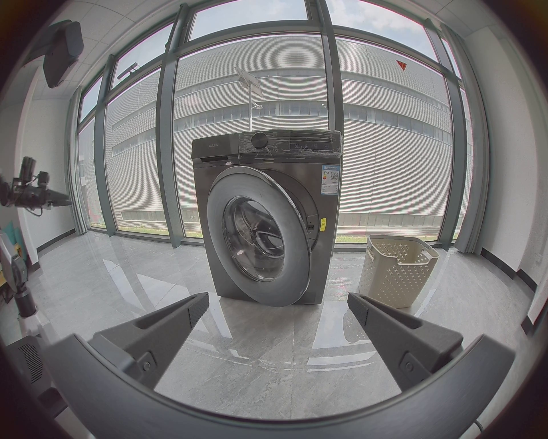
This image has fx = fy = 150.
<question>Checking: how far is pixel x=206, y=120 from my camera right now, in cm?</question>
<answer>108.8</answer>
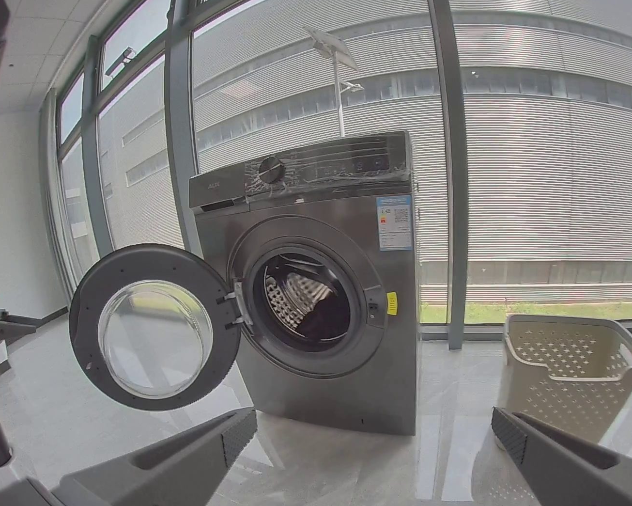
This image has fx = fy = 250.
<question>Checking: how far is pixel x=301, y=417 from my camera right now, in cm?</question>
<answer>76.0</answer>
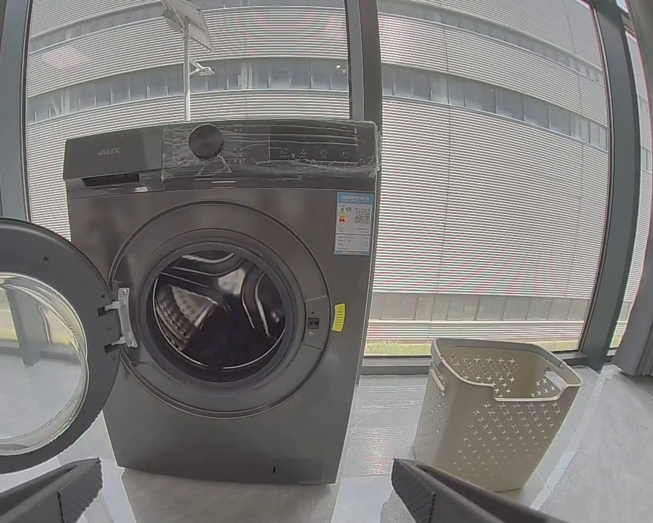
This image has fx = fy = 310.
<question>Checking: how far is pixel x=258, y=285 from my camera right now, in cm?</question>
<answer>57.4</answer>
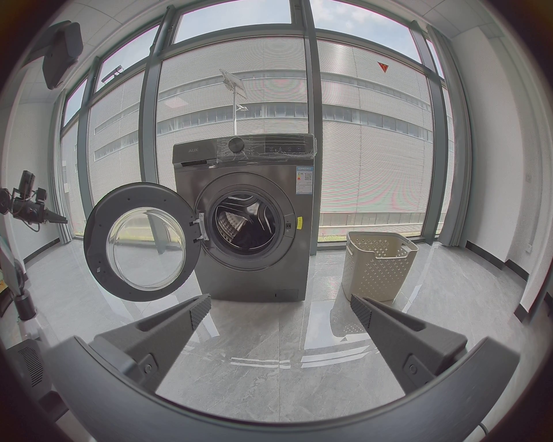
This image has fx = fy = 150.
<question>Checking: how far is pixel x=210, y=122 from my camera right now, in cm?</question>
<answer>106.3</answer>
